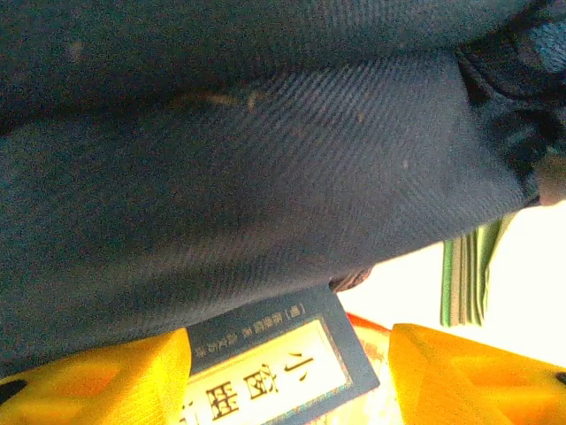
(1) Depth reading at the cream label at (x=266, y=376)? Reply in plain English.
Solution: Estimated at 164 millimeters.
(2) Checking: how far is the surface at (x=305, y=129) from the cream label at (x=266, y=376)? Reply in plain English.
Solution: approx 141 millimeters
(3) what is distance of the surface at (x=128, y=187) to the camera
Reply in plain English.
Solution: 55 millimeters.
(4) From where this photo was taken, how far away is the surface at (x=548, y=269)? Reply in plain English.
Solution: 198 millimeters.
(5) Need depth of the surface at (x=129, y=266) from the camera. Reply in plain English.
Solution: I'd say 57 millimeters.
